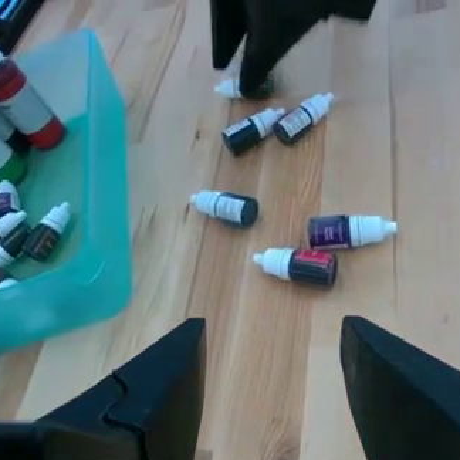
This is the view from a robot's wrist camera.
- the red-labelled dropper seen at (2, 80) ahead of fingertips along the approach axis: 298 mm
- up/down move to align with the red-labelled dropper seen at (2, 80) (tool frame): Up by 66 mm
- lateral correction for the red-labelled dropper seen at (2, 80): Left
